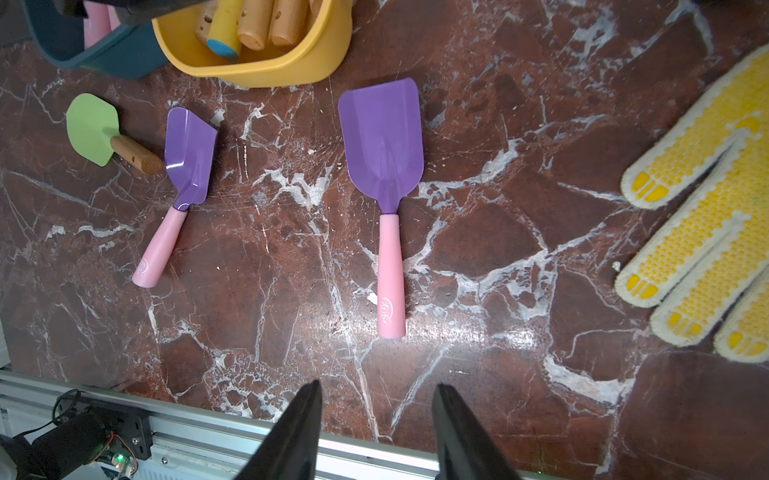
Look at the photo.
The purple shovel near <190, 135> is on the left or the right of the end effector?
left
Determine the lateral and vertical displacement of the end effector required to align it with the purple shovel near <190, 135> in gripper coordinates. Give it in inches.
left 7.9 in, then up 2.1 in
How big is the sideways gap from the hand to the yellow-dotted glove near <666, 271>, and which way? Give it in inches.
right 8.2 in
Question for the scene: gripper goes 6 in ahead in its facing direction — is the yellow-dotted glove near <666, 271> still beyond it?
no
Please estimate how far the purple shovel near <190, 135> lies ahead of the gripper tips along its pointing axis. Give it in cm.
24.3 cm
